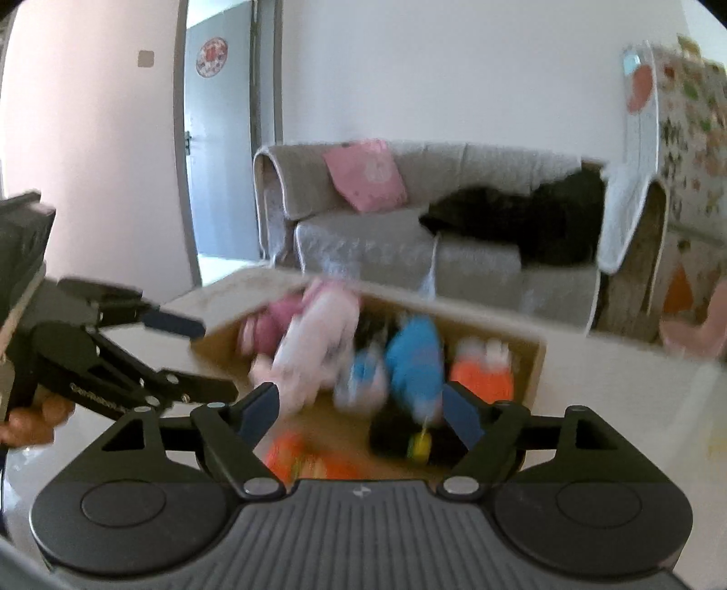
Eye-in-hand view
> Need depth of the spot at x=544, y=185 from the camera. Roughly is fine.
I'd estimate 1195 millimeters.
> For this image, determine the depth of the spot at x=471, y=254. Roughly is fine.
The camera is 1074 millimeters from the spot at x=471, y=254.
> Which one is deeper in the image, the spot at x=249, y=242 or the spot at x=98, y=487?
The spot at x=249, y=242 sits farther back.
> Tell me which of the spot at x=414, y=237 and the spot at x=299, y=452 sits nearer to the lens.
The spot at x=299, y=452 is closer.
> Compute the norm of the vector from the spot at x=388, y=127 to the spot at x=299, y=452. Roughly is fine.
It comes to 1832 millimeters.
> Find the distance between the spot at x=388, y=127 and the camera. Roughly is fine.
1677 millimeters or so.
